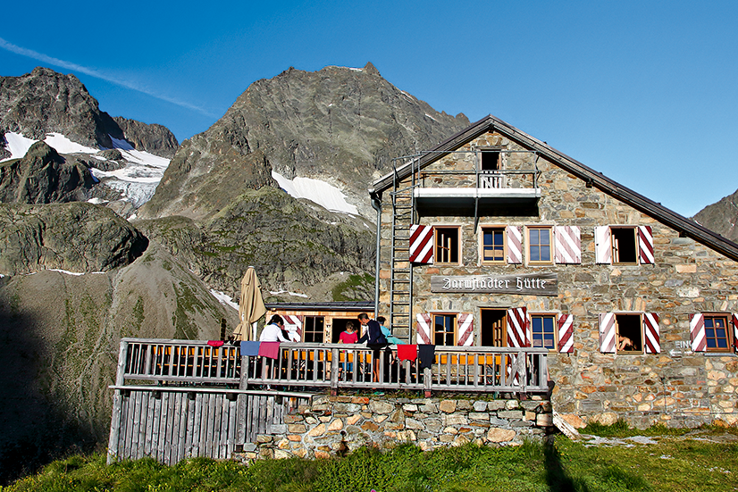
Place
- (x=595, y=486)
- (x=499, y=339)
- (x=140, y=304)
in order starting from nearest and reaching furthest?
1. (x=595, y=486)
2. (x=499, y=339)
3. (x=140, y=304)

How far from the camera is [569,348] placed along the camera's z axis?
53.7ft

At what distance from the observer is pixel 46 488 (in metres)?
11.1

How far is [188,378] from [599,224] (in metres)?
12.1

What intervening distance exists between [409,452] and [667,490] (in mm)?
4380

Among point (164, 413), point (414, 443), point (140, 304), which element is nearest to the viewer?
point (414, 443)

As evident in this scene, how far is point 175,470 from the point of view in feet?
39.9

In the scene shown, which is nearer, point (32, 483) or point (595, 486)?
point (595, 486)

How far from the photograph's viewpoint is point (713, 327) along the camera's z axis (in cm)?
1616

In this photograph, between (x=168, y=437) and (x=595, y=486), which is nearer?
(x=595, y=486)

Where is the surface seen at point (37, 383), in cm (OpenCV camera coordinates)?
(-3341, 1387, 6116)

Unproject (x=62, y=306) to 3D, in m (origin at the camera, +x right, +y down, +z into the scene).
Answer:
(-36.63, 7.27, 72.45)

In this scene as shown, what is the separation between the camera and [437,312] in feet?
56.1

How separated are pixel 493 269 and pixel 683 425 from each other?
21.7 ft

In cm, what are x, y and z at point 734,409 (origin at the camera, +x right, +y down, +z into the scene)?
(998, 446, 1560)

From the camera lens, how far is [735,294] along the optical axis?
16195 mm

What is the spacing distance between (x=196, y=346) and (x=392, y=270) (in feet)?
20.6

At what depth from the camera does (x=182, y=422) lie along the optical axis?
42.9 ft

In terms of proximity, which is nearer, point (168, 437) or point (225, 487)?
point (225, 487)

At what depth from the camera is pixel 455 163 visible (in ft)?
60.4

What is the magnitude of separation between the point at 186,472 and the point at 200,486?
1.00m

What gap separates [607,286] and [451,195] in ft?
17.1

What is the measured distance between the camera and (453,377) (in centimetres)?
1484
